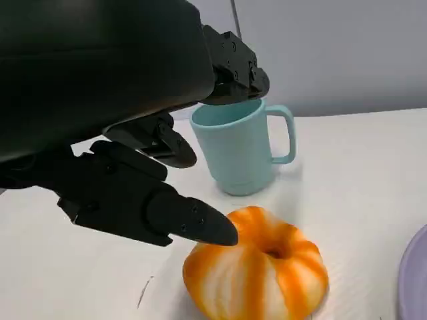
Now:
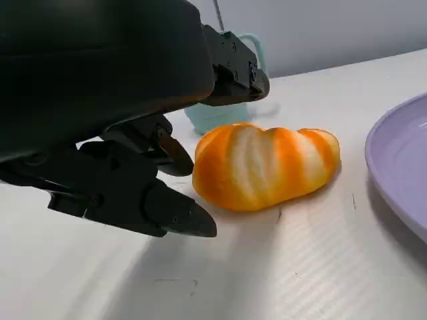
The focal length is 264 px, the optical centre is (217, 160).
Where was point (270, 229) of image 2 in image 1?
out of view
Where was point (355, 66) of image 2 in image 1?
[382, 116]
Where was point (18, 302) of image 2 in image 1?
out of view
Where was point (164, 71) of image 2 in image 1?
on the gripper
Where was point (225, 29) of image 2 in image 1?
hidden
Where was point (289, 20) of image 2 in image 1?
[318, 60]
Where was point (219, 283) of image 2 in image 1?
out of view
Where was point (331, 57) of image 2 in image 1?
[357, 99]
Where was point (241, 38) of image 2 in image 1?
[273, 112]
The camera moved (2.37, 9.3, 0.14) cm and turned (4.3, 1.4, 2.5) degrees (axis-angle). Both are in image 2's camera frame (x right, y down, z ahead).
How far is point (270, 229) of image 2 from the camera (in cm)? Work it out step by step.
In image 1: out of view, so can't triangulate
Estimated depth ≈ 16.2 cm
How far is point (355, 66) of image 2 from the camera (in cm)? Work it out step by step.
In image 1: (382, 116)
Lens distortion: small
Without the rotation = (382, 116) rotated by (-4.3, -1.4, -2.5) degrees = (370, 130)
Disparity in y = 130 - 66 = 64 px
Pixels from centre = 130 - 160 = -30 px
Depth = (focal length · move down - pixels from centre · move ahead) / disparity = (264 · 9.3 - (-30) · 0.14) / 64 = (2455.2 - (-4.2)) / 64 = 2459.4 / 64 = 38.4 cm
